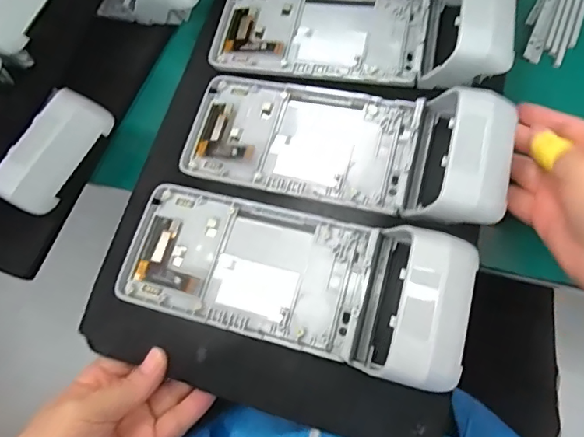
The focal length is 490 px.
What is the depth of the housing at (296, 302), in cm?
29.3
